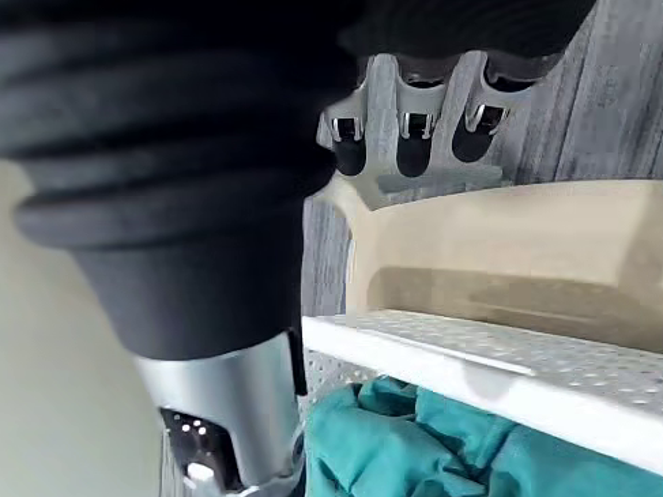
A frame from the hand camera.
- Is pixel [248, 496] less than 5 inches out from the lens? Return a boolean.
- True
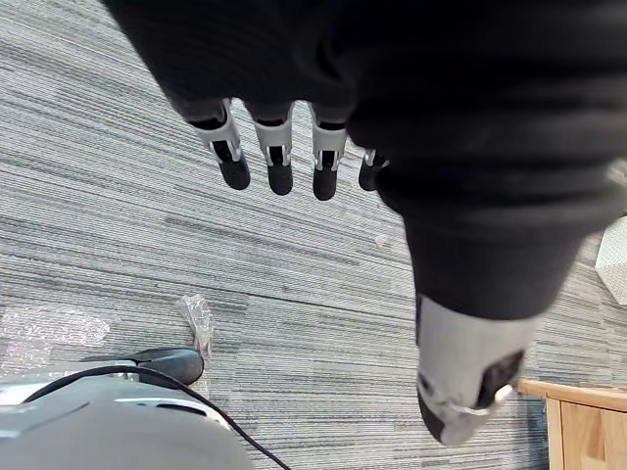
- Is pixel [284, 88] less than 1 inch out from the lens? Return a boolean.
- False
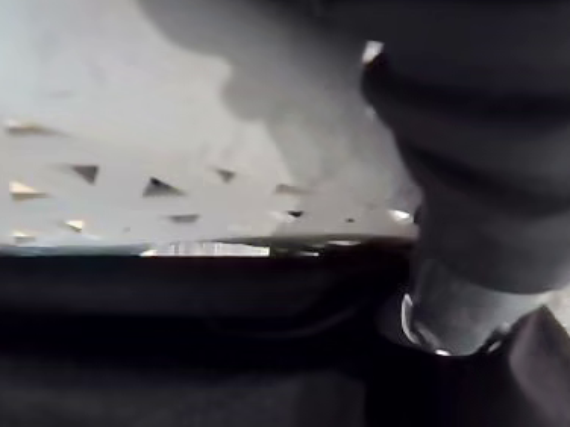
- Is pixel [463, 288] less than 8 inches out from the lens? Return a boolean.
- True
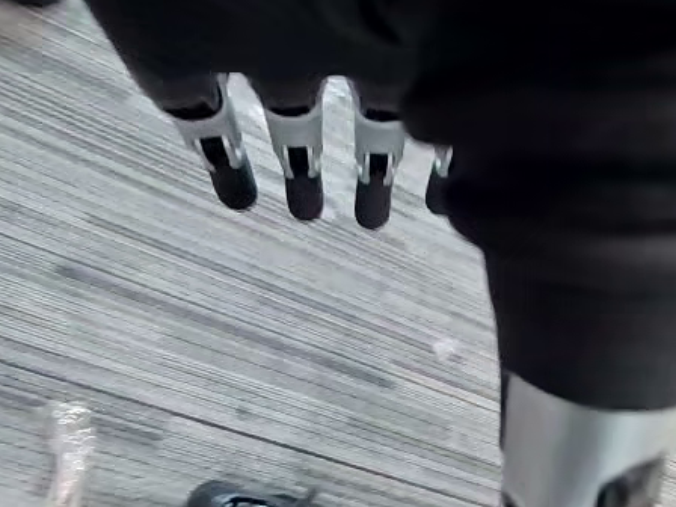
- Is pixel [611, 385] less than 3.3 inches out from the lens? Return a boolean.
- True
